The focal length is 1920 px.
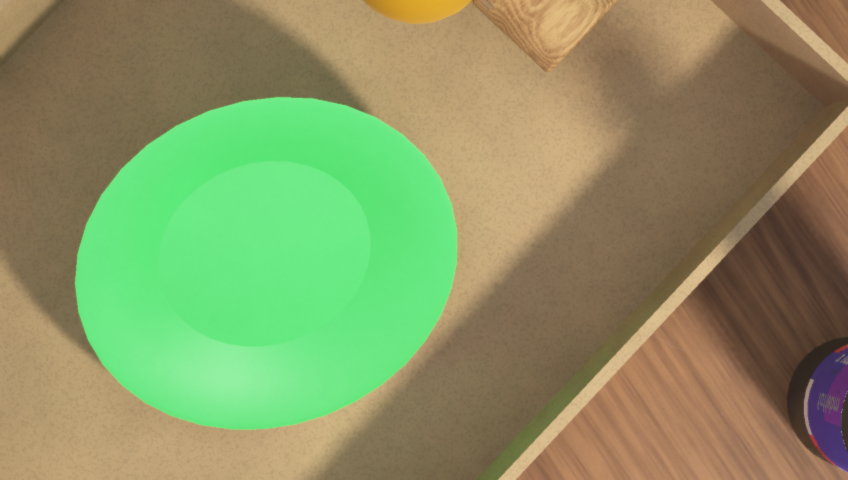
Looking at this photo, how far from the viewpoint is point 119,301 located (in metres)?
0.829

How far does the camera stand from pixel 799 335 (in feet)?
2.901

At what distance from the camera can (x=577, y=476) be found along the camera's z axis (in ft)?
2.898

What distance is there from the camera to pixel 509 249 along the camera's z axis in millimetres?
882

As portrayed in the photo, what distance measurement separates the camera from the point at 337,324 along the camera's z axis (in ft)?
2.857

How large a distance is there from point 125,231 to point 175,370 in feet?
0.250

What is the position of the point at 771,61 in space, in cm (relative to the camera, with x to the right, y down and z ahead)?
(16.0, -8.2, 88.3)

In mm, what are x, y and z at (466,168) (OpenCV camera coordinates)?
(20, -33, 882)

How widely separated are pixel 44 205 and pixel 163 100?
0.073 m

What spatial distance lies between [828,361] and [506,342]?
146mm

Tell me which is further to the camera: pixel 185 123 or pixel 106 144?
pixel 106 144

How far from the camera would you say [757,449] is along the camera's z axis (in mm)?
884

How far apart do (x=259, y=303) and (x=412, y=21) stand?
144 millimetres

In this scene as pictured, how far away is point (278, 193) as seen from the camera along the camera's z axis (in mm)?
830

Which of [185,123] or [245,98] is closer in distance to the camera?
[185,123]

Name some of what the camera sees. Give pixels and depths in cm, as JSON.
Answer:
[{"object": "plate", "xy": [266, 263], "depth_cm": 84.7}]

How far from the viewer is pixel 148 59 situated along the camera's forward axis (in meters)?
0.883
